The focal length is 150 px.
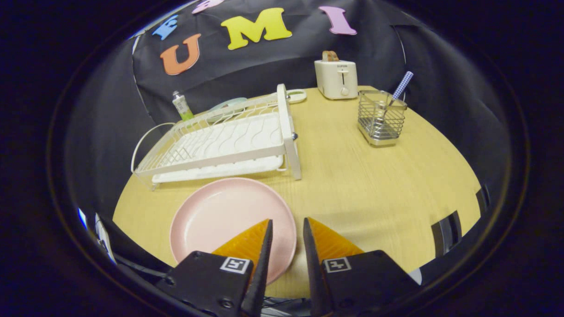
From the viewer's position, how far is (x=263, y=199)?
0.214m

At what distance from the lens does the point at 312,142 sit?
0.323 meters

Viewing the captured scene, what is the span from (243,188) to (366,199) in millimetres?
194

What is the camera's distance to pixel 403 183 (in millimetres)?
187

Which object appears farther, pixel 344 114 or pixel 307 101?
pixel 307 101

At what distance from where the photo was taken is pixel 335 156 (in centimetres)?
27.5

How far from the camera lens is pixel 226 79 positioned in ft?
2.201

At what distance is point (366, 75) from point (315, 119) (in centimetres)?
60.5

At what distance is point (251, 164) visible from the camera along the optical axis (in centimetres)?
25.4

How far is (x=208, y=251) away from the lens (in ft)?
0.519

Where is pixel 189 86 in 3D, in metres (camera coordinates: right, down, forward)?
(-0.568, -0.499, 0.662)

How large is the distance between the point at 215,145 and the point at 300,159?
0.244m

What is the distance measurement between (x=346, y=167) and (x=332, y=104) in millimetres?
345

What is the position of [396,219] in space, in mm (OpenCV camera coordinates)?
(159, 97, 144)

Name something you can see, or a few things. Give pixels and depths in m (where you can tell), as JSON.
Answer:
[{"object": "pink plate", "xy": [225, 218], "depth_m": 0.205}, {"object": "cream toaster", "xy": [336, 78], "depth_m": 0.402}, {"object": "spoon", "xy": [398, 92]}, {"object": "wire basket", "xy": [381, 118]}, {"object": "small tube", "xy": [183, 106], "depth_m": 0.498}, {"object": "white dish rack", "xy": [230, 140], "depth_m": 0.383}]

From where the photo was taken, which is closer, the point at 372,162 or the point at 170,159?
the point at 372,162

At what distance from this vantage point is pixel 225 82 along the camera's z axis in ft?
2.244

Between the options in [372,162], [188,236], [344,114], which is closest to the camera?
[188,236]
